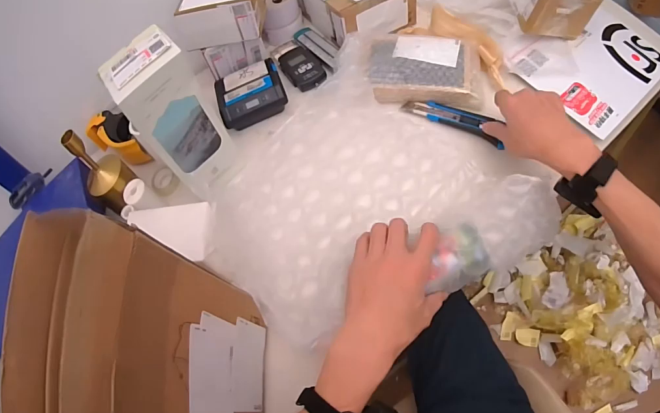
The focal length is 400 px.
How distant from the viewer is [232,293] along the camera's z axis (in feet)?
1.390

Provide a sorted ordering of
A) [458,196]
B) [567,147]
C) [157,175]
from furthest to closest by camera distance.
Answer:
[157,175] → [458,196] → [567,147]

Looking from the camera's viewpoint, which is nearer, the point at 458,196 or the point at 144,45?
the point at 144,45

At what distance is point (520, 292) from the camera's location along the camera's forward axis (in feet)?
3.520

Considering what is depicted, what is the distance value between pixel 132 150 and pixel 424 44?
0.508 m

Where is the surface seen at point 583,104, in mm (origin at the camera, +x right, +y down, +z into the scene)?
(392, -163, 525)

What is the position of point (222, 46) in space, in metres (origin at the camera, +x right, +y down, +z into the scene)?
(-0.187, -0.257, 0.609)

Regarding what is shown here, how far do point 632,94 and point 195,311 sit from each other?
0.701 meters

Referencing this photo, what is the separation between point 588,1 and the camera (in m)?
0.479

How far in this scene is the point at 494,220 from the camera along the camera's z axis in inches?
16.51

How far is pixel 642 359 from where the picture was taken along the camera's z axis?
0.881 meters

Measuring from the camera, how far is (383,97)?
58.9cm

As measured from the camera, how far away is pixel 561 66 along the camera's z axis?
1.837 ft

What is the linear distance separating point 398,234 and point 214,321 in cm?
21.1

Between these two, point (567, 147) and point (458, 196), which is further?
point (458, 196)

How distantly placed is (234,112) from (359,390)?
17.41 inches

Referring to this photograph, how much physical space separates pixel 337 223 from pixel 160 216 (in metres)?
0.235

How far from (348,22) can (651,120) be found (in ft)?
4.483

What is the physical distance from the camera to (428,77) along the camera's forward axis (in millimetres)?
569

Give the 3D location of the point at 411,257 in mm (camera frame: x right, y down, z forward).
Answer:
(82, 52, 401)

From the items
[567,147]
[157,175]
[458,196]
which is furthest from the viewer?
[157,175]

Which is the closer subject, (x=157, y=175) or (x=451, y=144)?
(x=451, y=144)

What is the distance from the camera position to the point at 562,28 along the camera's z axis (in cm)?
55.3
